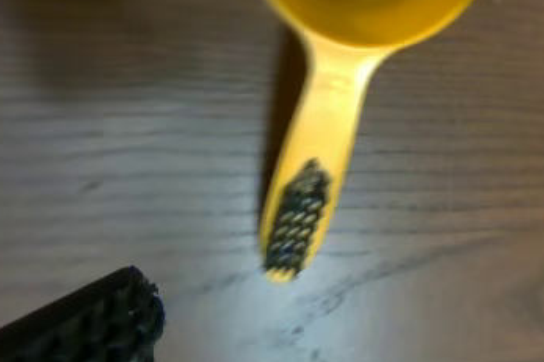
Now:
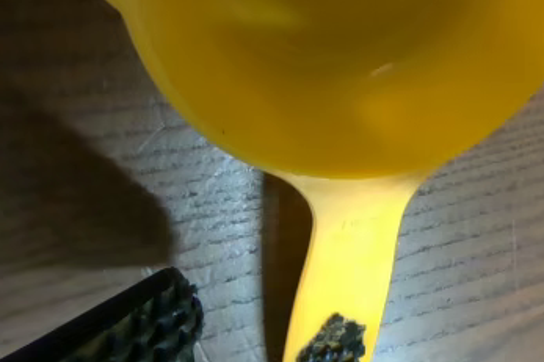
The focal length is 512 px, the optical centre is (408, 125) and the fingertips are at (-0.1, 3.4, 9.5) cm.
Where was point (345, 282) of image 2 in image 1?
[321, 130]
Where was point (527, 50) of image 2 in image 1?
out of view
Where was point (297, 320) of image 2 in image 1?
[285, 156]
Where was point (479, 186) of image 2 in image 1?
[426, 112]
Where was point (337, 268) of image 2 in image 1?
[319, 116]
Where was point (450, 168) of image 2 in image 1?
[406, 92]
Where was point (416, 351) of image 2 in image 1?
[365, 241]
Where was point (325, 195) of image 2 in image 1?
[318, 50]
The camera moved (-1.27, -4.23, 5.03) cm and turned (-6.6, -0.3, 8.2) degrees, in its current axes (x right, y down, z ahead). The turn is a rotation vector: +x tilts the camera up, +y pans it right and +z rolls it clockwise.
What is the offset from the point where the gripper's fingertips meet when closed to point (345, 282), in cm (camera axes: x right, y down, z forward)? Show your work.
Same point in image 1: (321, 130)
Lens distortion: small
Corrected for the turn = (321, 130) rotated by (6.6, 0.3, -8.2) degrees = (321, 83)
Disparity in y = 83 - 282 = -199 px
Pixels from centre = 83 - 125 = -42 px
Depth = (focal length * move down - pixels from centre * move ahead) / disparity = (512 * (-4.23) - (-42) * 5.03) / (-199) = (-2165.76 - (-211.26)) / (-199) = -1954.5 / (-199) = 9.8 cm
Right of the camera = (x - centre x) * depth / focal length = (345 - 408) * 9.8 / 512 = -1.2 cm
Down from the camera = (y - centre y) * depth / focal length = (282 - 125) * 9.8 / 512 = 3.0 cm
From the fingertips = (right, down, depth) - fingertips = (-1.2, 3.0, 9.8) - (-0.1, 3.4, 9.5) = (-1.1, -0.4, 0.3) cm
If I closed now, would that point be between the fingertips? yes
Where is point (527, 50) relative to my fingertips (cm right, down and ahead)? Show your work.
Same point in image 1: out of view, so can't triangulate
Estimated depth: about 8.4 cm
Right of the camera = (x - centre x) * depth / focal length = (527 - 408) * 8.4 / 512 = 2.0 cm
Down from the camera = (y - centre y) * depth / focal length = (50 - 125) * 8.4 / 512 = -1.2 cm
From the fingertips = (right, down, depth) - fingertips = (2.0, -1.2, 8.4) - (-0.1, 3.4, 9.5) = (2.1, -4.6, -1.1) cm
If I closed now, would that point be between the fingertips? no
